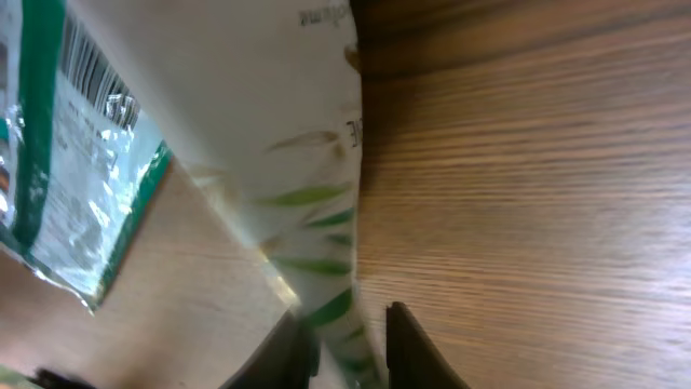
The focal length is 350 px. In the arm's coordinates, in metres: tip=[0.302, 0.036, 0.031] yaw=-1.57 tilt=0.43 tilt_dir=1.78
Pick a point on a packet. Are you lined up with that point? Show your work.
Packet: at (84, 155)
Where the gripper would land: (388, 238)
Offset right in the image ≈ -0.142 m
Offset up in the image ≈ 0.013 m
Image right, in the arm's axes = (cos(yaw), sin(yaw)) = (cos(-1.57), sin(-1.57)) = (0.001, -1.000)
Image up, in the arm's axes = (-sin(yaw), cos(yaw)) = (1.000, 0.001)
Move = offset right × image right + offset up × image up = -0.142 × (0.001, -1.000) + 0.013 × (1.000, 0.001) = (0.013, 0.142) m
New position = tip + move = (0.302, 0.036) + (0.013, 0.142) = (0.315, 0.178) m
Distance to move = √(0.013² + 0.142²) = 0.143 m
Lined up (within 0.02 m)? 0.143 ≥ 0.02, so no
